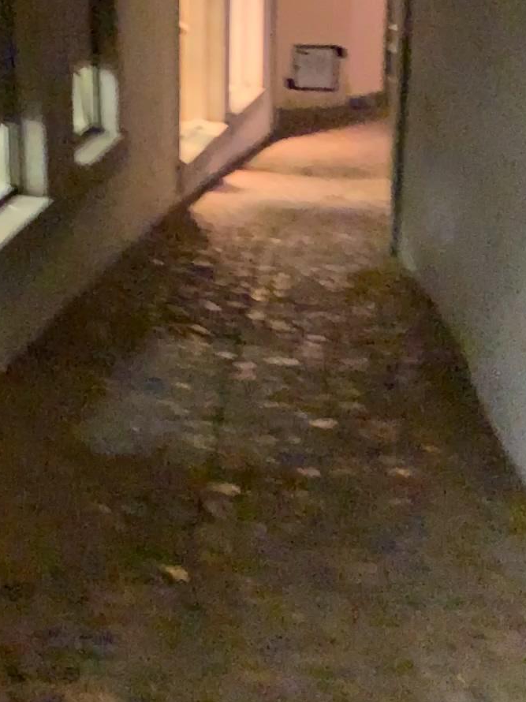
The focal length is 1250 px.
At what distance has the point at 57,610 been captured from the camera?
286 cm

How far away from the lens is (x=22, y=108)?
4242 mm

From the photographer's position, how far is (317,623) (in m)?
2.86

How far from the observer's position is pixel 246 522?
11.0 feet

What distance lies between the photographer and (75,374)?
447cm

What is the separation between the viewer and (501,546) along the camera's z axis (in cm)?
323

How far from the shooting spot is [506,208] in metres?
4.20

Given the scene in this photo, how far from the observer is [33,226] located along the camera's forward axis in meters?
4.43

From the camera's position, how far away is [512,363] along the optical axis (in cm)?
403
